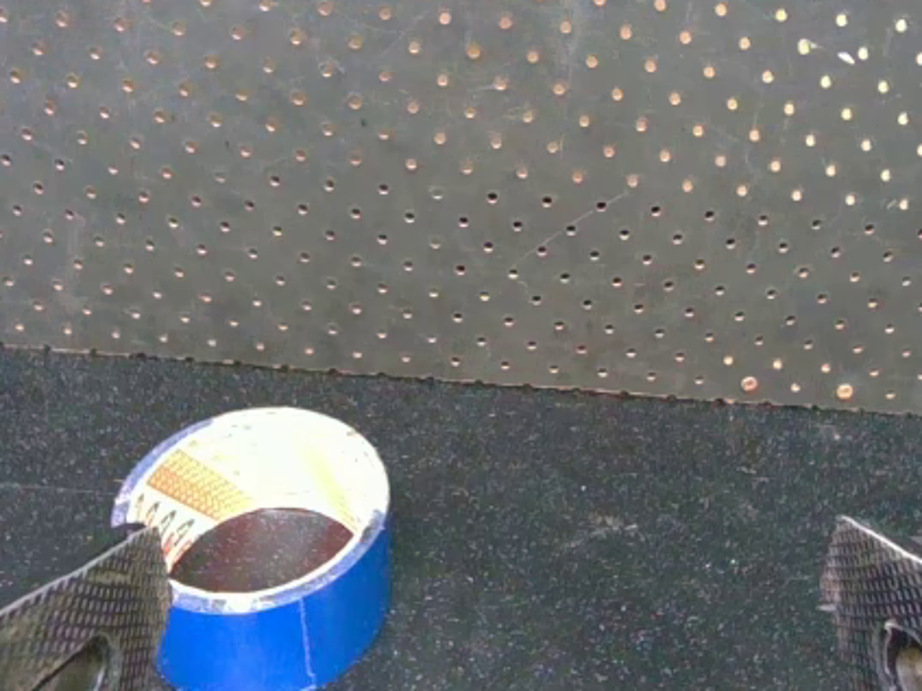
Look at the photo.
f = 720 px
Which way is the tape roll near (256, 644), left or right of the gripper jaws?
Left.

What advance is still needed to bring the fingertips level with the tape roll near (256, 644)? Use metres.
Around 0.065m.

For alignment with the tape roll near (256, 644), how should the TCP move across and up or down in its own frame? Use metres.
0.073m left; 0.112m down.

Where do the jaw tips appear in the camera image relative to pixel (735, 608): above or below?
Above.

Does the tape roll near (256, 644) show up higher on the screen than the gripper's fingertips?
No.

